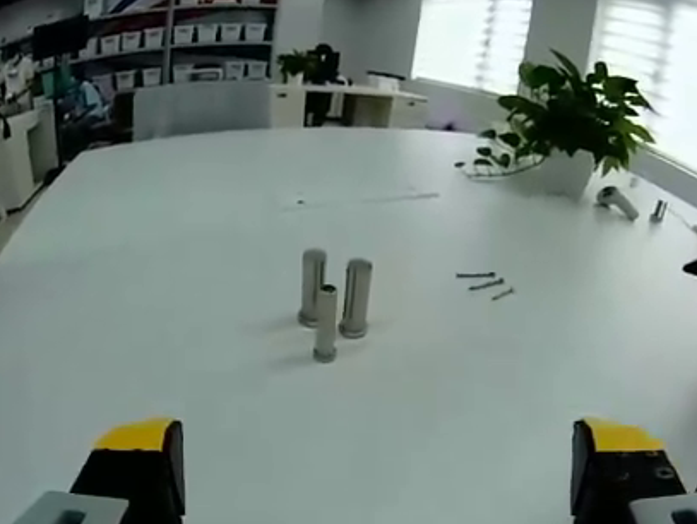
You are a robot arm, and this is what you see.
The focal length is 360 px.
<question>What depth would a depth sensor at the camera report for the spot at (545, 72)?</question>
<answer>69.6 cm</answer>
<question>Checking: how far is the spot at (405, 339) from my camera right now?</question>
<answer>30.4 cm</answer>
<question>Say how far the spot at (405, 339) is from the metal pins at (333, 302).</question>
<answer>9.1 cm</answer>
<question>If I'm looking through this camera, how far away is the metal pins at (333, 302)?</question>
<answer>24.8 cm</answer>
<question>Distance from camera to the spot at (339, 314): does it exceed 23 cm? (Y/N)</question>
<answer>Y</answer>
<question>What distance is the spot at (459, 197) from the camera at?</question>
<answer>63.9 cm</answer>
